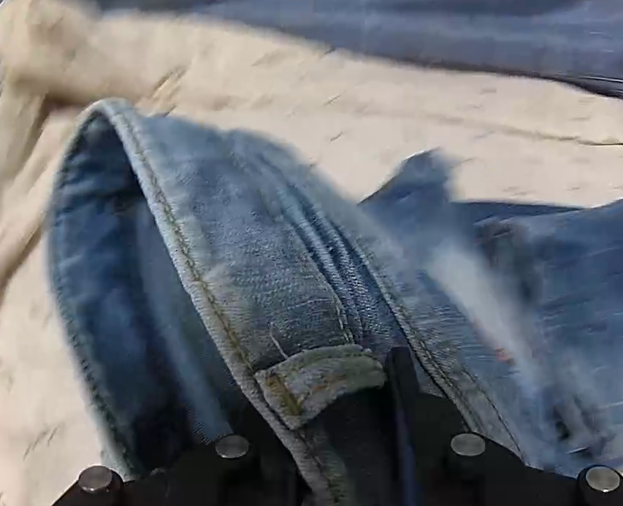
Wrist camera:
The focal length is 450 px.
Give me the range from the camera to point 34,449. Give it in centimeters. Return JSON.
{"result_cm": 18.3}
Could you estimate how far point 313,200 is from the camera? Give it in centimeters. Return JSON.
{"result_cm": 13.6}
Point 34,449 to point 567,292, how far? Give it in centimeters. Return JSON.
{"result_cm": 31.6}
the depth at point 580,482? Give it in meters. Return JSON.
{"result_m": 0.063}
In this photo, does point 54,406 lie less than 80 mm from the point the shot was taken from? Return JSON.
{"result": false}
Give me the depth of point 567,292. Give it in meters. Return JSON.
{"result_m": 0.243}
